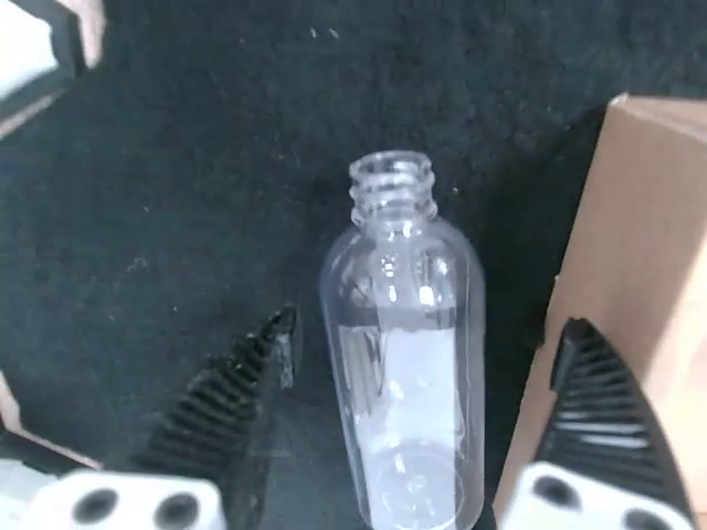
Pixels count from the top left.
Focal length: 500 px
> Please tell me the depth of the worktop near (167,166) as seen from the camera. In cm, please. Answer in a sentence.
The distance between the lens and the worktop near (167,166) is 13.9cm.
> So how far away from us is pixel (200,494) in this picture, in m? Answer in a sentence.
Along the camera's viewing axis, pixel (200,494) is 0.076m out.
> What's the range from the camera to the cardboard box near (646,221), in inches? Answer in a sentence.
Looking through the camera, the cardboard box near (646,221) is about 4.2in away.
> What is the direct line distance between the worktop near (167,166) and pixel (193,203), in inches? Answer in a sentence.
The 3D distance between the worktop near (167,166) and pixel (193,203) comes to 0.5in.
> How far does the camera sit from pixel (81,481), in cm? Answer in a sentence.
Looking through the camera, pixel (81,481) is about 7.7cm away.
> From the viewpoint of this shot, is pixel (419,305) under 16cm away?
Yes.
